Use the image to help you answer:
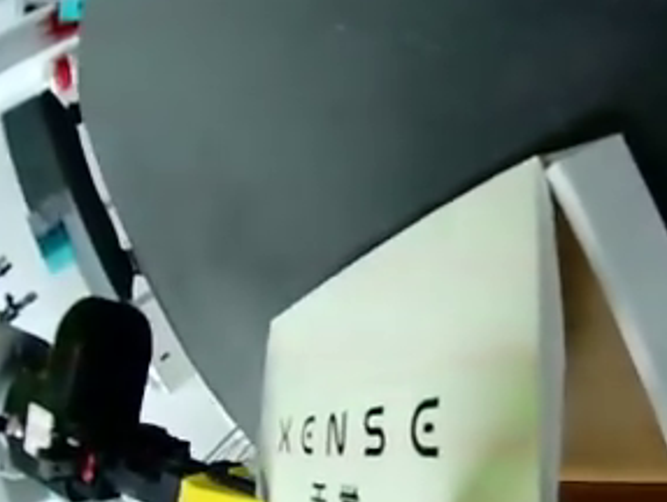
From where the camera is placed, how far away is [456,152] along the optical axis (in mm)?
173

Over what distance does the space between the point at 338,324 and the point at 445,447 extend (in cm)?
8.1

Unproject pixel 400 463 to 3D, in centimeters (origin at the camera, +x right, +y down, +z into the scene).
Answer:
(1.7, 6.0, 12.8)

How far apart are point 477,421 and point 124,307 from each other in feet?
0.765

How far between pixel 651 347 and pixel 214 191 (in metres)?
0.324

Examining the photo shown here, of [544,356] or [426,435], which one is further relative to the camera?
[426,435]

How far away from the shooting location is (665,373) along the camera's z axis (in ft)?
0.331

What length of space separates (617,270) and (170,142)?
1.269 ft

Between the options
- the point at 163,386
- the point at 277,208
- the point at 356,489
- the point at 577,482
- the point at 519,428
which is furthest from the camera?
the point at 163,386

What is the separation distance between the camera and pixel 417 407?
0.421ft

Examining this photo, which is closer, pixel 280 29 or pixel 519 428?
pixel 519 428

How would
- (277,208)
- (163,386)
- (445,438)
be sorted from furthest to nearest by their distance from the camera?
(163,386) > (277,208) > (445,438)

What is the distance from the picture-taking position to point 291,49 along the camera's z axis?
225 millimetres

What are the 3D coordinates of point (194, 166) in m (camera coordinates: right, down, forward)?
(-0.115, -0.071, 0.382)

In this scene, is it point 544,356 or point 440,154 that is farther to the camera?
point 440,154

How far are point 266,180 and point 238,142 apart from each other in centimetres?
3.5

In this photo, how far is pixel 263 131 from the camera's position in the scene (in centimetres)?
27.4

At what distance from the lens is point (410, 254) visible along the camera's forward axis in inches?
5.90

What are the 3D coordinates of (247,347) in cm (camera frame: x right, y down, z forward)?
(-8.8, 9.1, 47.5)

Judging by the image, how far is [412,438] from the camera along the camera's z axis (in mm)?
127

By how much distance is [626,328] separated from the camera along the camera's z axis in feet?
0.339

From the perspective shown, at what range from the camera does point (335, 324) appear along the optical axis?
19.1 cm
